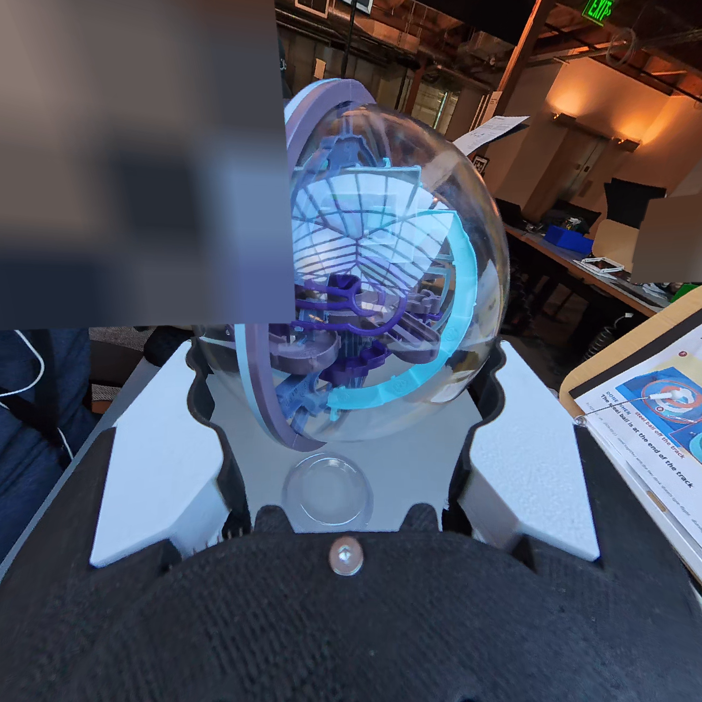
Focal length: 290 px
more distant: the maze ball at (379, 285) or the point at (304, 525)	The point at (304, 525)
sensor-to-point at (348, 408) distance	11.1 cm
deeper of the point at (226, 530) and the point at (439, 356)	The point at (226, 530)
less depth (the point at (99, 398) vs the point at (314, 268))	The point at (314, 268)
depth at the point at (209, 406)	10.4 cm
